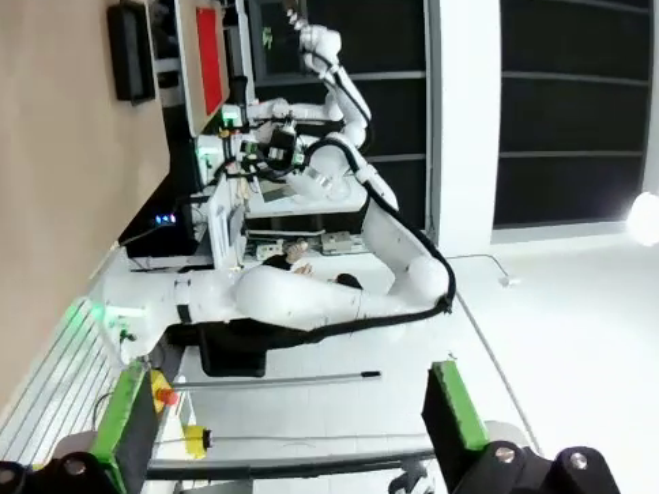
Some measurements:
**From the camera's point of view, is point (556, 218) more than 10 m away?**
No.

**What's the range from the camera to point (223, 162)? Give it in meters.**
2.05

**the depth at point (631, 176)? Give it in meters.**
5.37

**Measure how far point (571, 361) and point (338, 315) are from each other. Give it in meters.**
3.45

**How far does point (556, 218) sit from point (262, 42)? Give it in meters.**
3.90

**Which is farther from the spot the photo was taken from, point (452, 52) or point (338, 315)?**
point (452, 52)

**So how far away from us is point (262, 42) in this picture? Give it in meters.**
4.42

